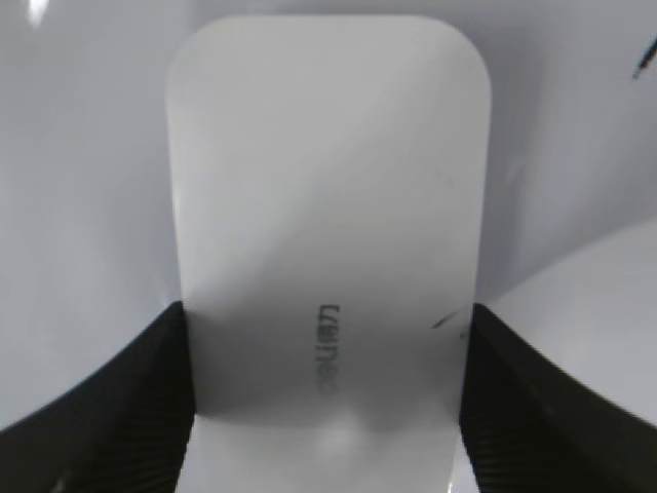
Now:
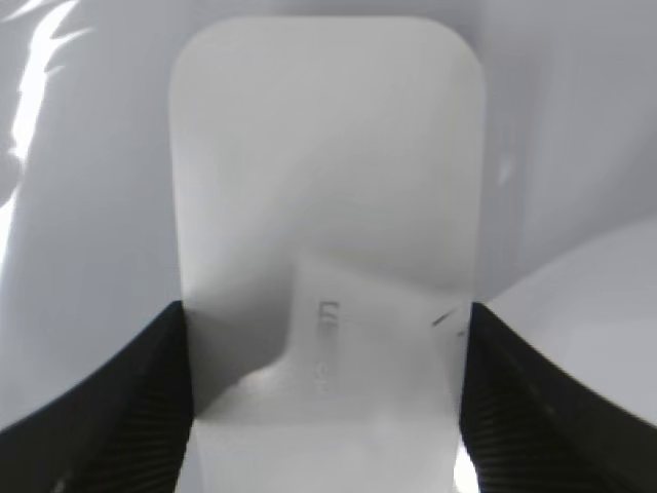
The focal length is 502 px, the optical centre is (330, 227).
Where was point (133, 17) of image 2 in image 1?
out of view
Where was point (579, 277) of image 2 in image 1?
out of view
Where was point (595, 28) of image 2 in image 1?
out of view
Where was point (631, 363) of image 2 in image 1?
out of view
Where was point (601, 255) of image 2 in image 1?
out of view
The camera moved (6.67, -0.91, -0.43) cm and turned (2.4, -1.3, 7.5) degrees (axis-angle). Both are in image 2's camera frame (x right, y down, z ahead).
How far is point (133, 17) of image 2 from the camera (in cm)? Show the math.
In image 1: out of view, so can't triangulate
Estimated depth ~ 11.3 cm
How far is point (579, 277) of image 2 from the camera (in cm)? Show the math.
In image 1: out of view, so can't triangulate
Estimated depth ~ 12.7 cm
